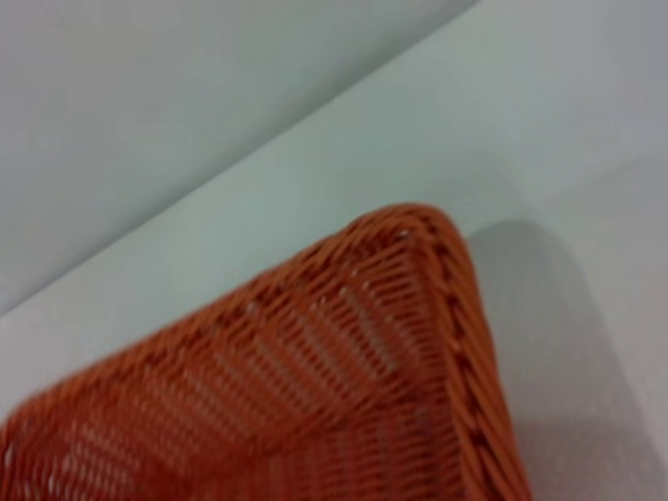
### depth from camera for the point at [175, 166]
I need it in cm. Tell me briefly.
The depth of the point at [175, 166] is 46.3 centimetres.

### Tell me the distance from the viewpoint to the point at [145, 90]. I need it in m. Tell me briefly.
The point at [145, 90] lies at roughly 0.402 metres from the camera.

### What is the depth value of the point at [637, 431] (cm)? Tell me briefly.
The point at [637, 431] has a depth from the camera of 24.6 centimetres.

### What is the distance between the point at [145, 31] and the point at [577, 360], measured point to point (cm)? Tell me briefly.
The point at [577, 360] lies at a distance from the point at [145, 31] of about 29.2 centimetres.

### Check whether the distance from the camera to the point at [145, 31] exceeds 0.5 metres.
No

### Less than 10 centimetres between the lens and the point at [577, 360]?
No

